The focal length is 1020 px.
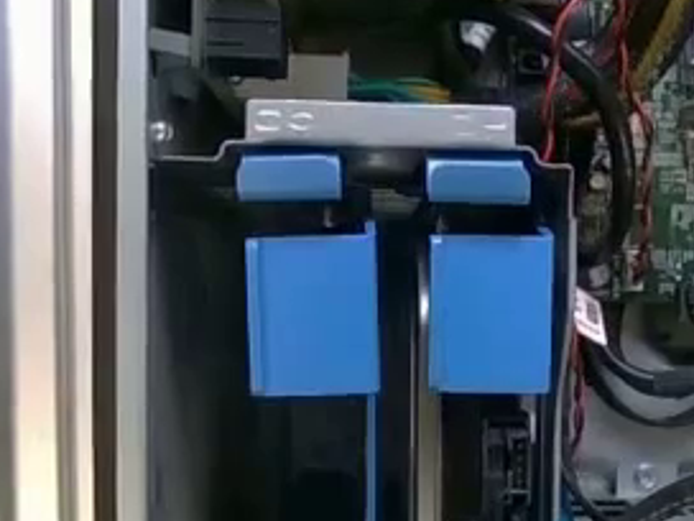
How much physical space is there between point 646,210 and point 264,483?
0.14m

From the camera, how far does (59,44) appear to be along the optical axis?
0.32 m

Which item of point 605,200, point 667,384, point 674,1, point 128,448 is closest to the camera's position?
point 128,448

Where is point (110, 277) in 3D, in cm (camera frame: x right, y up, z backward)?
(-3.5, -0.3, -15.6)

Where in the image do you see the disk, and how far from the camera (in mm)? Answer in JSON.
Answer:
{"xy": [312, 310], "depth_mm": 166}

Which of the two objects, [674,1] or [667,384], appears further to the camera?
[667,384]

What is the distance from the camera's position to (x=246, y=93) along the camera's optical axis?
0.659 feet

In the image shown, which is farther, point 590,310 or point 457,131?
point 590,310

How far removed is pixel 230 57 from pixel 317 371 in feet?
0.20

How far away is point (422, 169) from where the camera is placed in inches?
6.78

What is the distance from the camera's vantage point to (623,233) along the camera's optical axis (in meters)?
0.25

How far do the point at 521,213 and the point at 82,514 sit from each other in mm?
201

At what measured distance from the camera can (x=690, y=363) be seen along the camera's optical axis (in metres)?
0.30

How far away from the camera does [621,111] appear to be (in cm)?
24.0

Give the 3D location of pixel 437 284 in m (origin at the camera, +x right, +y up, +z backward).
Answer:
(0.015, -0.004, -0.167)

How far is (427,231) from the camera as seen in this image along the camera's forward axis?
0.566 feet

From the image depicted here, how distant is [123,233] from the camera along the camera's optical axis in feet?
0.51
